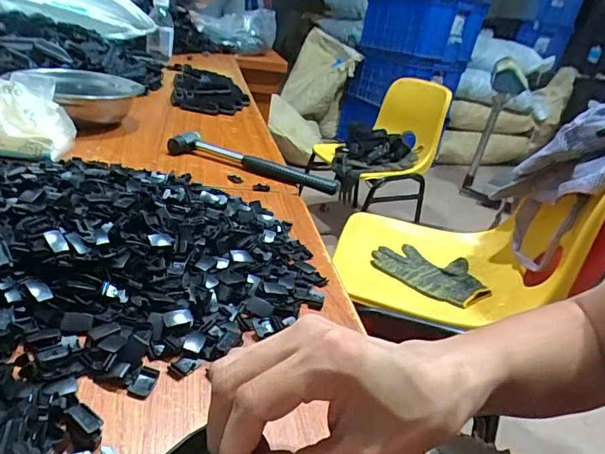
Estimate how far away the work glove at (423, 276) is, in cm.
84.4
